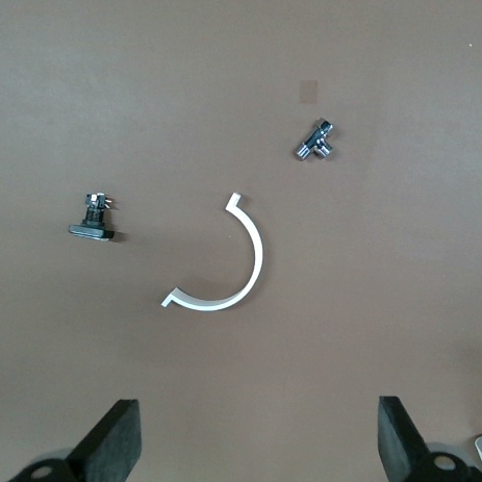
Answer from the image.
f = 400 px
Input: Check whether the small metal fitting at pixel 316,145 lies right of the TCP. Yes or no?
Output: Yes.
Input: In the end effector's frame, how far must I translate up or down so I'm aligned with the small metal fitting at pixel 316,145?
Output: Up 17.4 centimeters.
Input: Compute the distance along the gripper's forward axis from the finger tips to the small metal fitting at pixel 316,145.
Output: 39.0 centimeters.
